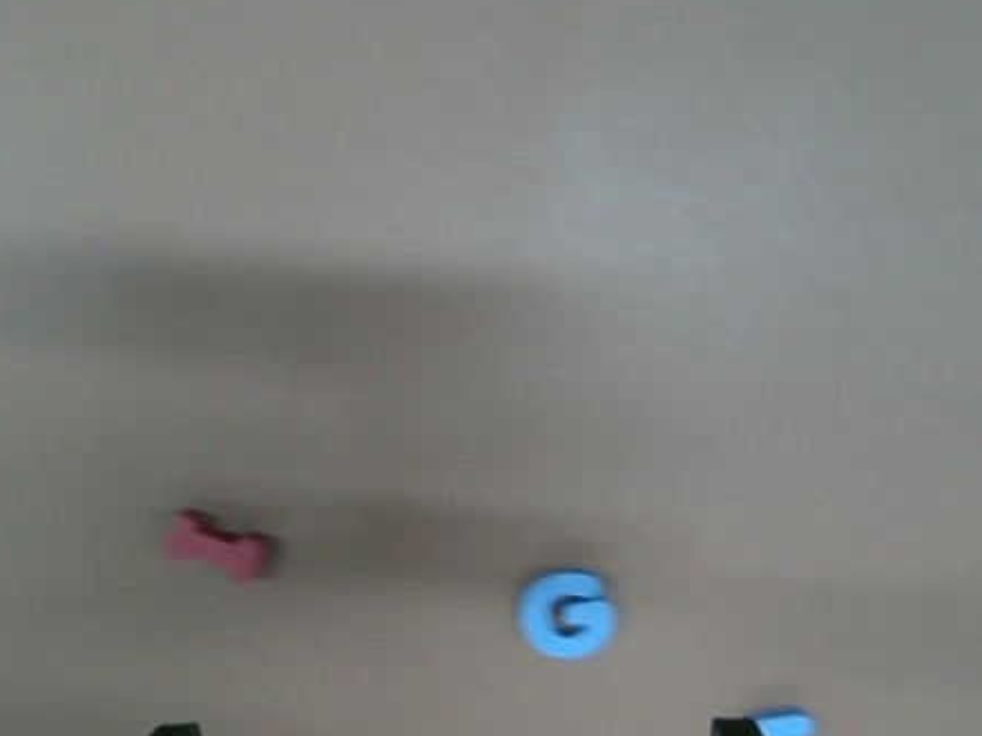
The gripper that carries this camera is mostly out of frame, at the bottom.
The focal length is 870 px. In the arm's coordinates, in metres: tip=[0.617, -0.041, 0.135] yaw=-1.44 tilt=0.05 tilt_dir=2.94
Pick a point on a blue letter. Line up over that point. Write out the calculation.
Blue letter: at (565, 612)
Going straight down, the gripper lands at: (487, 525)
Gap right in the image ≈ 0.027 m
Gap up in the image ≈ -0.029 m
Image right, in the arm's axes = (cos(yaw), sin(yaw)) = (cos(-1.44), sin(-1.44)) = (0.130, -0.991)
Image up, in the arm's axes = (-sin(yaw), cos(yaw)) = (0.991, 0.130)
Move = gap right × image right + gap up × image up = 0.027 × (0.130, -0.991) + (-0.029) × (0.991, 0.130) = (-0.025, -0.031) m
Target = tip + move = (0.617, -0.041) + (-0.025, -0.031) = (0.592, -0.072) m
Length of the move = √((-0.025)² + (-0.031)²) = 0.040 m
Already lined up (within 0.02 m)? 0.040 ≥ 0.02, so no
